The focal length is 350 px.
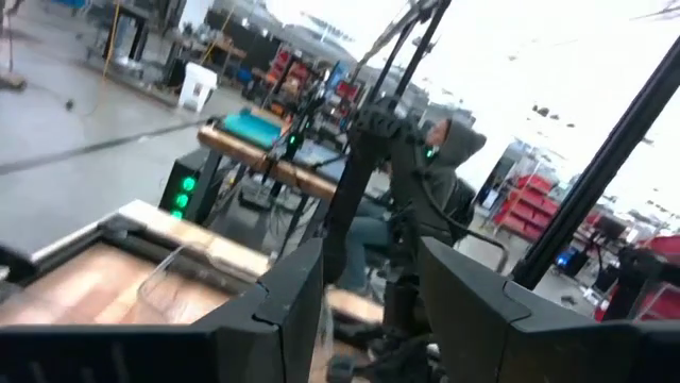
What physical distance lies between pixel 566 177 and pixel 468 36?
7.794 ft

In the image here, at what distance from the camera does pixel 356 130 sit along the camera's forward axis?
597 millimetres

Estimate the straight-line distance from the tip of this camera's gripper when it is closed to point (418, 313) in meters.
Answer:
0.323

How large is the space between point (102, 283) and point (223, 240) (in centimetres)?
26.8

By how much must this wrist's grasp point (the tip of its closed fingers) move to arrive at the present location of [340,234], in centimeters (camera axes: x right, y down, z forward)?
(-1.3, 5.3, 50.6)

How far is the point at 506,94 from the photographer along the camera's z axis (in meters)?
4.623

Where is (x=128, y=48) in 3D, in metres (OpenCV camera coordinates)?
(-3.102, -2.111, 4.932)

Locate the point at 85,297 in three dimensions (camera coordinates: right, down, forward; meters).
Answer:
(-0.366, 0.147, 0.485)

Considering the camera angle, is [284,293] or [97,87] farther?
[97,87]

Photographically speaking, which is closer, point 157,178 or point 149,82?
point 157,178

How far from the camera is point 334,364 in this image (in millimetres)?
424

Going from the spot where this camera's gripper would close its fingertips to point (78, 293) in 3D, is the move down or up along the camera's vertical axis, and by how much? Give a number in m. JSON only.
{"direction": "down", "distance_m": 0.122}

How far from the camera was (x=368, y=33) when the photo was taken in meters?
4.907

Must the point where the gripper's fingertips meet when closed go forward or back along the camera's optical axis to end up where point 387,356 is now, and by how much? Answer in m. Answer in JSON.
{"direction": "forward", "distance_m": 0.292}

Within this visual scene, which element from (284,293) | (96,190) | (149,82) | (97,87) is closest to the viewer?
(284,293)

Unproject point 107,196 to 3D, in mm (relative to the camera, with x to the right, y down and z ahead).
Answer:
(-1593, 14, 2318)

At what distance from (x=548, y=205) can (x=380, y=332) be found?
204.47 inches

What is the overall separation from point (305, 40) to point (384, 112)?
495.8 cm

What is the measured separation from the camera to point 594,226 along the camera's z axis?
5.096 metres

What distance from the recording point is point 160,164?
3147 millimetres

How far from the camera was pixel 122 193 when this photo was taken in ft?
7.954

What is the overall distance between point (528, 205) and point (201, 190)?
4.733 meters

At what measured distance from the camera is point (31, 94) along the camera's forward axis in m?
3.163

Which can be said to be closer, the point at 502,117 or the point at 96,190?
the point at 96,190

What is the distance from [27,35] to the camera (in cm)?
461.6

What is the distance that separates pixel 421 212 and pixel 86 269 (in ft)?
1.695

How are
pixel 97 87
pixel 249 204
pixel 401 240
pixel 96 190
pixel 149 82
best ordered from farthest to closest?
pixel 149 82 → pixel 97 87 → pixel 249 204 → pixel 96 190 → pixel 401 240
